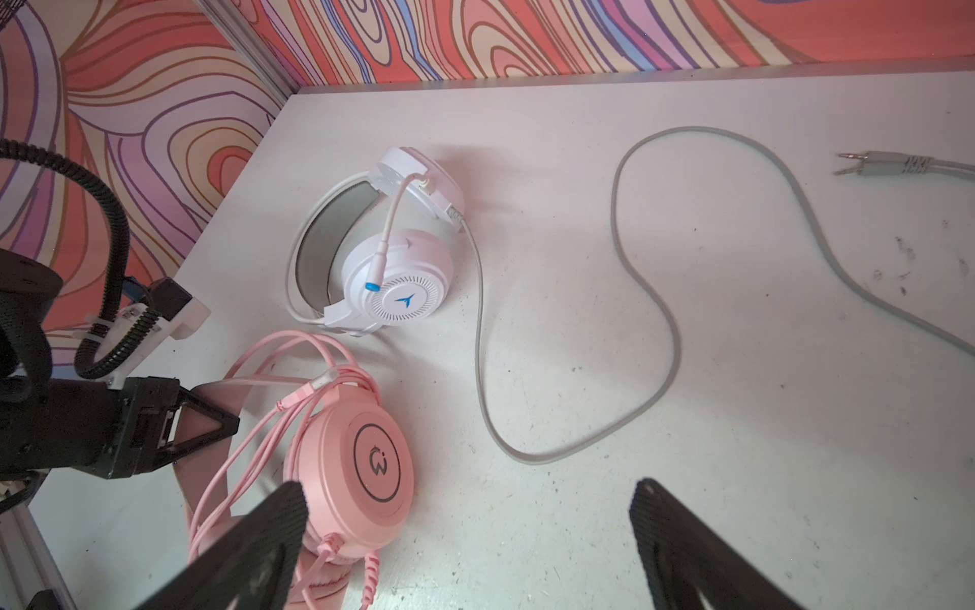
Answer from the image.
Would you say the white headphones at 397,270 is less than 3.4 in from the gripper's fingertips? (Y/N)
N
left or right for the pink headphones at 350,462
left
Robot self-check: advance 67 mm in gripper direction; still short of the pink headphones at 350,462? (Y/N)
Y
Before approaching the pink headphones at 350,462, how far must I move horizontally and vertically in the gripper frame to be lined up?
left: 3.1 in, down: 4.3 in
